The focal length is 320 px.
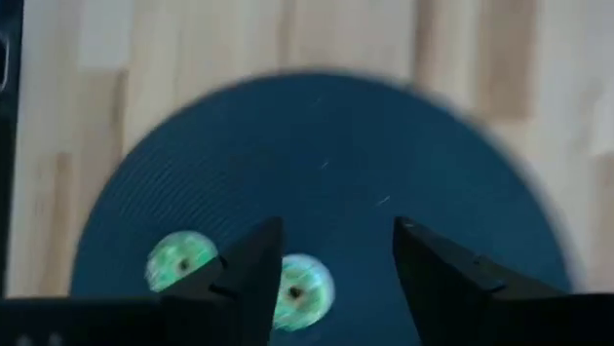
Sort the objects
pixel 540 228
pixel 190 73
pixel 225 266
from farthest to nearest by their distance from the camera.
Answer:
pixel 190 73, pixel 540 228, pixel 225 266

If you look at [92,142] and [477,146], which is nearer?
[477,146]

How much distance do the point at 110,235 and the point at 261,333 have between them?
0.727 ft

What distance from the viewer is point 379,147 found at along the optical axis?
228 millimetres

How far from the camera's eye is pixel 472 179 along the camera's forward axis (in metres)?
0.221

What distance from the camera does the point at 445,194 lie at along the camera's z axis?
22.2cm

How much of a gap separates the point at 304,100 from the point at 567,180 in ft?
0.632

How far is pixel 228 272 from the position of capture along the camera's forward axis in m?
0.067

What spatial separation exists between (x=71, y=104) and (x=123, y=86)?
0.048 metres

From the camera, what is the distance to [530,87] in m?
0.220

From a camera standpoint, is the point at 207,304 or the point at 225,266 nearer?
the point at 207,304

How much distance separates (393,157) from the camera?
22.6 centimetres

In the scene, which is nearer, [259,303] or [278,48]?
[259,303]

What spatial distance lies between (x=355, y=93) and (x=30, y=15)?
0.274 metres

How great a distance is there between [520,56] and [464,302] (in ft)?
0.738

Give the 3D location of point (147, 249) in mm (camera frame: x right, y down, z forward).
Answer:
(-123, 60, 243)

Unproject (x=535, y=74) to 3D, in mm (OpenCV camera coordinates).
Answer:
(160, -69, 219)

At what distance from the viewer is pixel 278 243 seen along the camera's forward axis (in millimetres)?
93

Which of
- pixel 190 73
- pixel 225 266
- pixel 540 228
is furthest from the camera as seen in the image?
pixel 190 73

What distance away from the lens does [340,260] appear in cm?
22.9

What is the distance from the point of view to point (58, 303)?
1.39 inches

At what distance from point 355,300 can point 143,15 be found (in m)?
0.274

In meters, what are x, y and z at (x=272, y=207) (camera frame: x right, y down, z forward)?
(-0.026, 0.025, 0.234)
